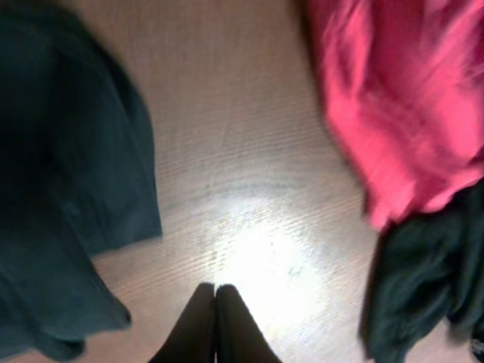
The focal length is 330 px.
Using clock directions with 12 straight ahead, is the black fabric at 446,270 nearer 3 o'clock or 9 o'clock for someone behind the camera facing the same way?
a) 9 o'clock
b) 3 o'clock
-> b) 3 o'clock
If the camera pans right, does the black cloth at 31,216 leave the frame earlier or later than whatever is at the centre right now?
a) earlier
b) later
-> a) earlier
